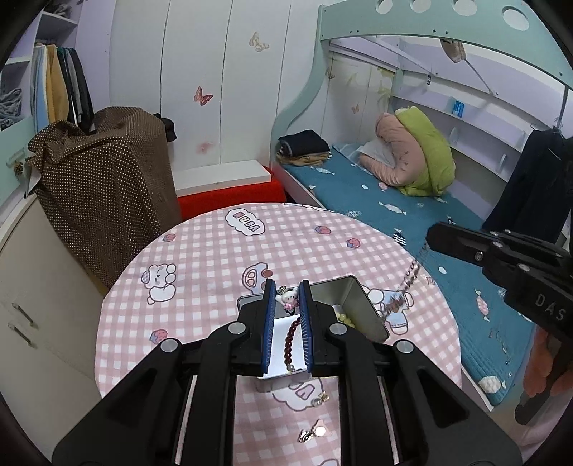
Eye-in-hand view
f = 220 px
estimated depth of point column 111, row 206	57.2 centimeters
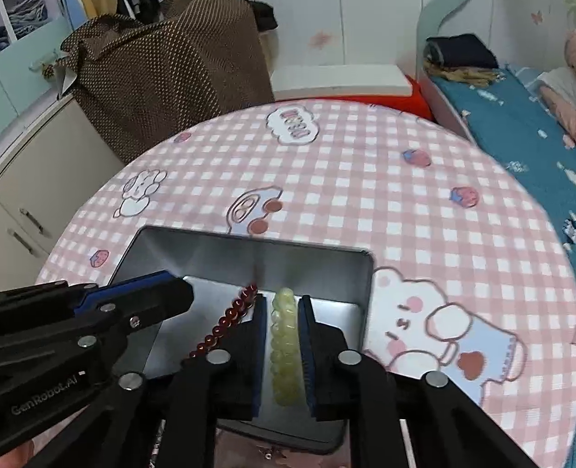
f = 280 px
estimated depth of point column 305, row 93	111.8 centimeters
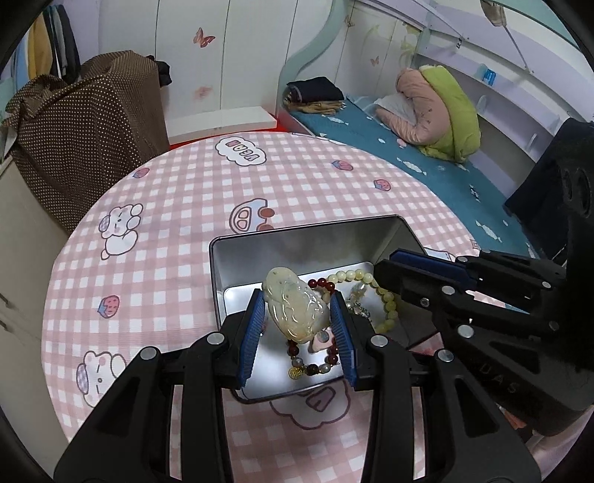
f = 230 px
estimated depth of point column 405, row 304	17.4 centimeters
